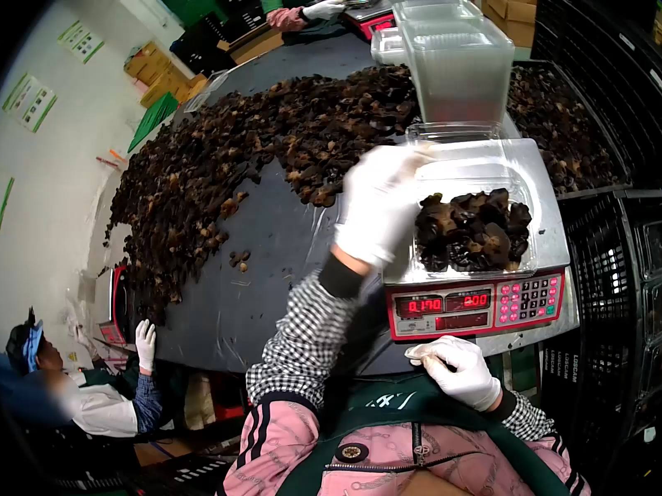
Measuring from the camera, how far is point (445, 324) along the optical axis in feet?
1.17

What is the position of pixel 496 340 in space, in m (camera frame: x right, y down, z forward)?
(0.280, 0.164, 0.347)

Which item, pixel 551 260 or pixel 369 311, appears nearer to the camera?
pixel 551 260

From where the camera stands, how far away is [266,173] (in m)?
0.64

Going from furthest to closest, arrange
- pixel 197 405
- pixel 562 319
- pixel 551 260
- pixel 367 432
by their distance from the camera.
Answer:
pixel 197 405 → pixel 562 319 → pixel 551 260 → pixel 367 432

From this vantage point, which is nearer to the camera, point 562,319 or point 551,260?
point 551,260

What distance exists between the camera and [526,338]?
0.33 meters

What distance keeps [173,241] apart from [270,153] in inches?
14.79

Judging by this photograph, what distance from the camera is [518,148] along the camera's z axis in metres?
0.31

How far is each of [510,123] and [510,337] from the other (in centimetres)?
47.8

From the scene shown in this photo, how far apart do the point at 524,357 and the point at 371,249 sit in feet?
3.70

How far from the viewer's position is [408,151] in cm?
24.1

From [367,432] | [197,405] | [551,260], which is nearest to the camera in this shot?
[367,432]

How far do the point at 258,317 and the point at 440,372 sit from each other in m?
0.39

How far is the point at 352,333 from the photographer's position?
0.45 m

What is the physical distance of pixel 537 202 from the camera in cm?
28.2

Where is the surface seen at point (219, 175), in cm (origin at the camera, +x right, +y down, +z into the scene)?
(-32.8, -20.8, 67.1)

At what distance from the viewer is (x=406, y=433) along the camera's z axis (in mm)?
208

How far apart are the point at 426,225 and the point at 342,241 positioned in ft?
0.36

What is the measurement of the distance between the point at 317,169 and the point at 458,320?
416 mm

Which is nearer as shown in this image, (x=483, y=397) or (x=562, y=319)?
(x=483, y=397)

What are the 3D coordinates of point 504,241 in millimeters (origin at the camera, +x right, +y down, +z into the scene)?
(213, -7, 261)

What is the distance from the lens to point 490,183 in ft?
1.02
